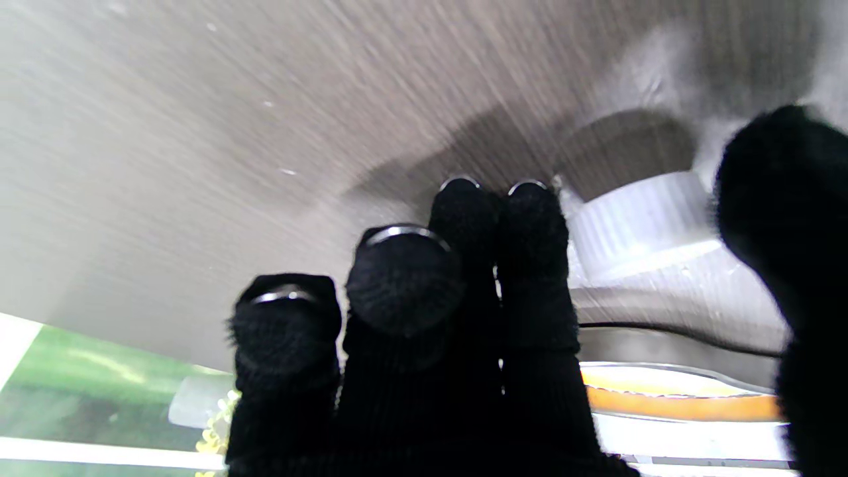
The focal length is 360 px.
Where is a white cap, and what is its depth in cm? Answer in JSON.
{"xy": [639, 226], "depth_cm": 8.4}
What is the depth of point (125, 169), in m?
0.103
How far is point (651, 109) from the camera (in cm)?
7.3
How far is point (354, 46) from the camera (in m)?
0.067
